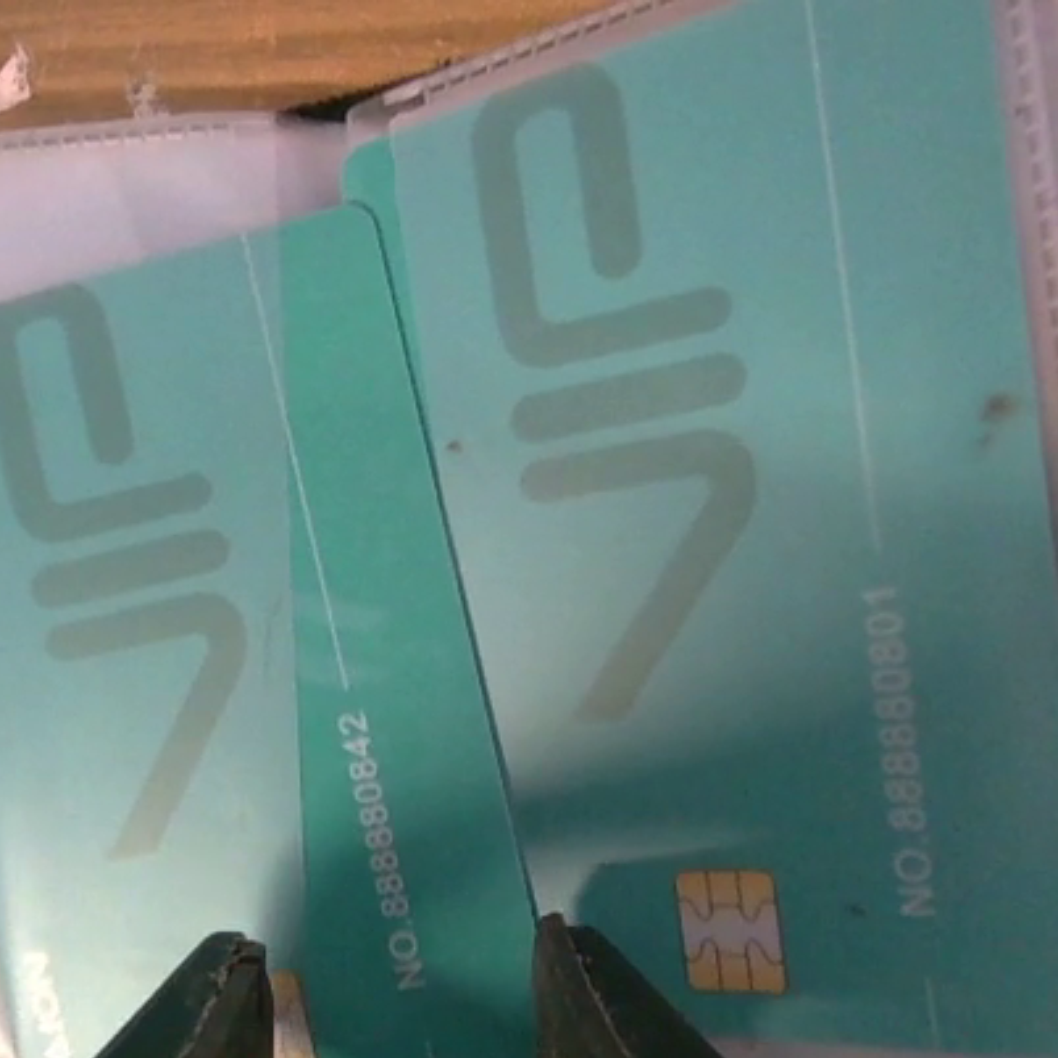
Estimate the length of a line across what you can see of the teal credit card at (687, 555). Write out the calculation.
Real size ≈ 4.6 cm
Edge pixels: (464, 582), (1049, 512)
Size in the image = sqrt((1049 - 464)^2 + (582 - 512)^2) = 589 px
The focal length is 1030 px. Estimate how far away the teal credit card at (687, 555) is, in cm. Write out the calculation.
Depth = focal length * real size / size in the image = 1030 * 4.6 / 589 = 8.0 cm
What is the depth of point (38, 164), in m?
0.11
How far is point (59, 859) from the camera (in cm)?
11.3
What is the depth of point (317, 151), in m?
0.10
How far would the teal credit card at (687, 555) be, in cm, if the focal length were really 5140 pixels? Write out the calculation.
Depth = focal length * real size / size in the image = 5140 * 4.6 / 589 = 40.1 cm
